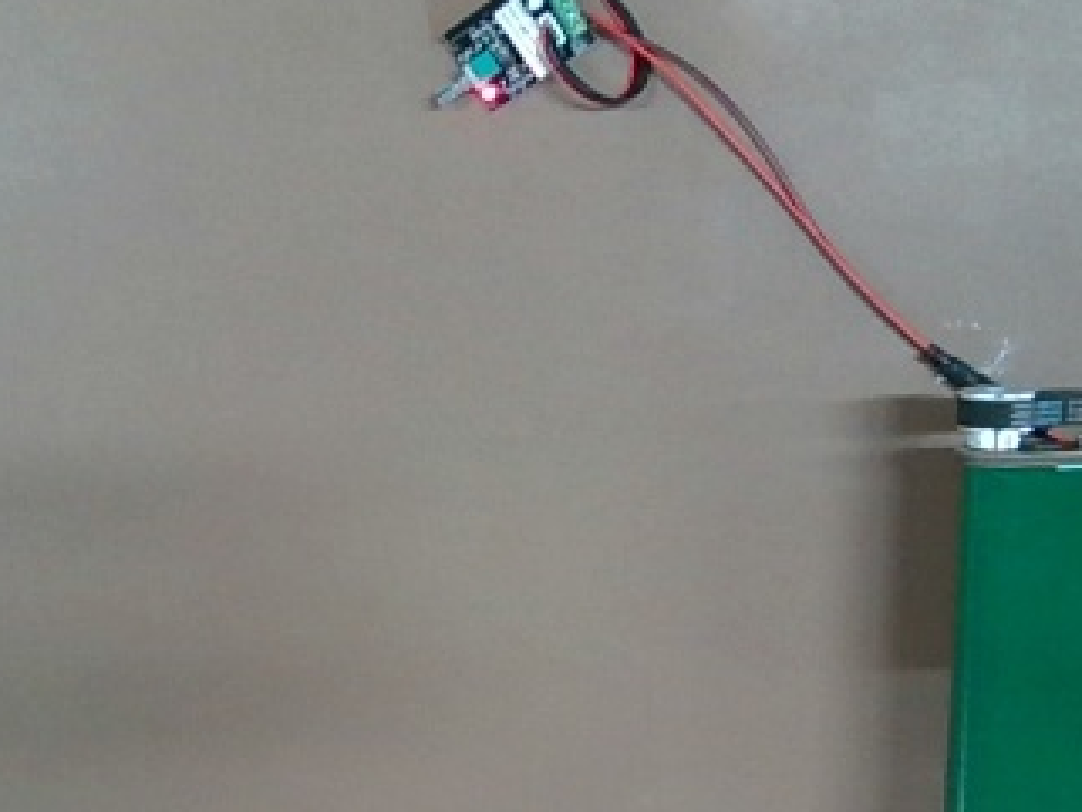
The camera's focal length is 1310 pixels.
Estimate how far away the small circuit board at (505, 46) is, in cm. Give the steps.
Physical span ≈ 6.5 cm
Edges: (435, 95), (574, 0)
Apparent span = √((574 − 435)² + (95 − 0)²) = 168 px
Distance = focal length × physical span / apparent span = 1310 × 6.5 / 168 = 50.7 cm
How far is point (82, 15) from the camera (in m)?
0.52
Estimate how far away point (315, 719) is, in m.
0.58
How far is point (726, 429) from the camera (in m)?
0.54
